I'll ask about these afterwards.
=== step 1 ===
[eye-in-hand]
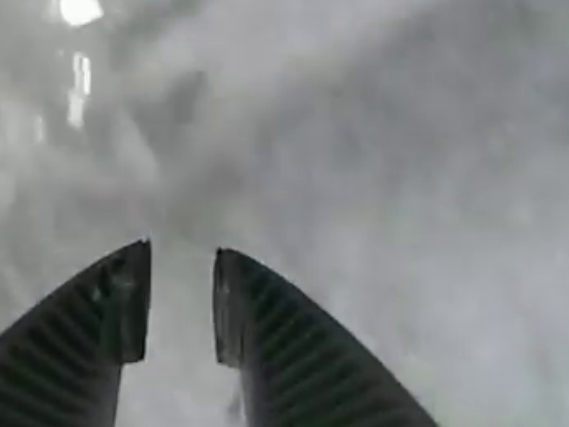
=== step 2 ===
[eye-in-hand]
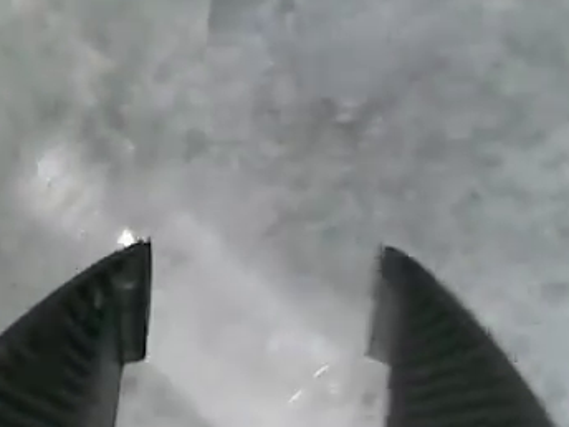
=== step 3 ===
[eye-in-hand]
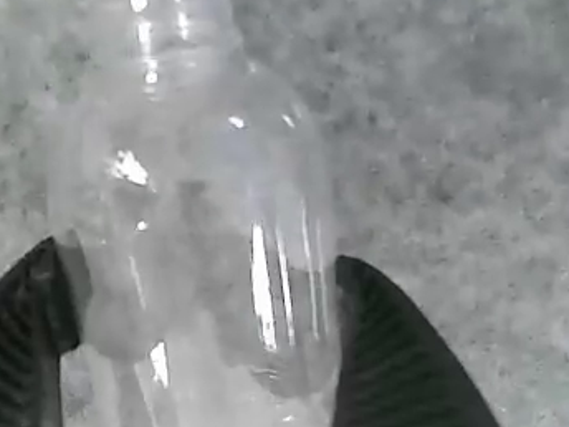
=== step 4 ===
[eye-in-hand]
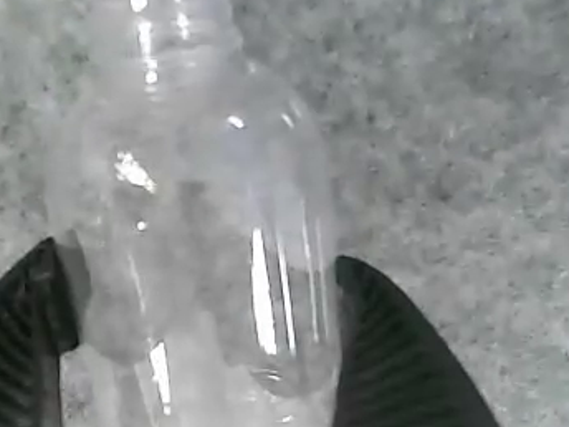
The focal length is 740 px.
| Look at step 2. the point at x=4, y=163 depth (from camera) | 18.0cm. |
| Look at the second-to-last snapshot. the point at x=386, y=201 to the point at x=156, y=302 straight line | 4.5cm. |
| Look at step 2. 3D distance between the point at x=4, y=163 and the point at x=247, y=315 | 8.1cm. |
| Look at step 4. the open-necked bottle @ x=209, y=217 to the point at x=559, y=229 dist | 6.5cm. |
